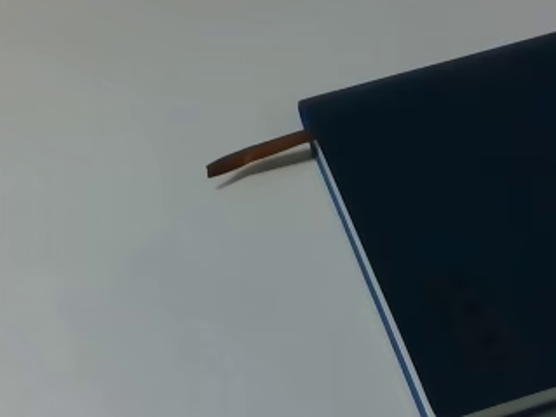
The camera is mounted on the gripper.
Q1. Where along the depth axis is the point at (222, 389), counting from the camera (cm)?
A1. 38.0 cm

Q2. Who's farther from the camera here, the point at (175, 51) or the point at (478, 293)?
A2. the point at (175, 51)

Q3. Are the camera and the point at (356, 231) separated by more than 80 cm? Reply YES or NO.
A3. NO

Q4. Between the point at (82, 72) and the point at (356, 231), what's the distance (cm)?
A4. 15.3 cm

